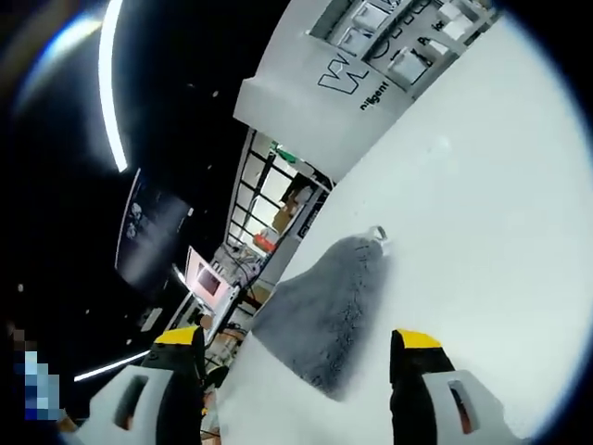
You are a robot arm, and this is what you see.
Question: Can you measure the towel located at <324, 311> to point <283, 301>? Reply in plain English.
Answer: It comes to 6.9in.

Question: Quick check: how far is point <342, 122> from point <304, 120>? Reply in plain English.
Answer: About 20.3in.

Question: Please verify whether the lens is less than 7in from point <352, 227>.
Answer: no

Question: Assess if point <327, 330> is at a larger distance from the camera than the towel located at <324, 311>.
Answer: no

